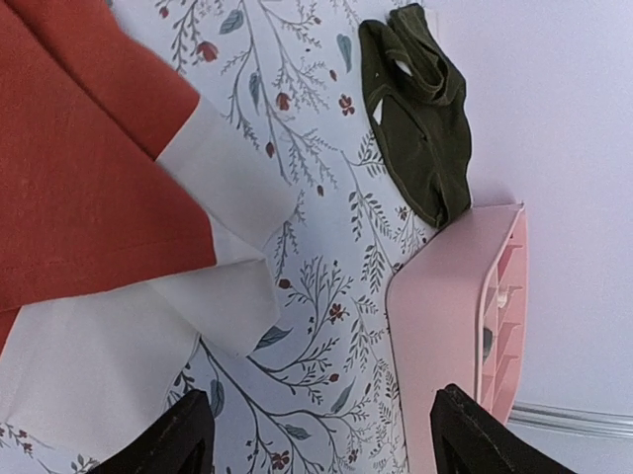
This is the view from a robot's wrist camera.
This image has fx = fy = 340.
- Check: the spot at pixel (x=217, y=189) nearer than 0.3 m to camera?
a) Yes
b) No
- a
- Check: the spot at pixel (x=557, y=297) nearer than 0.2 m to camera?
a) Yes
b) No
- b
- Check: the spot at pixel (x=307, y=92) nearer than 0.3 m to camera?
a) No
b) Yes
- b
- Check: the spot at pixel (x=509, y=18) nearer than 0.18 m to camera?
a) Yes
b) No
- b
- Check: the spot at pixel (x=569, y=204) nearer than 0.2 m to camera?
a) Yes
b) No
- b
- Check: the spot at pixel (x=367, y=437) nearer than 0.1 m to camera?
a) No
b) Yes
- a
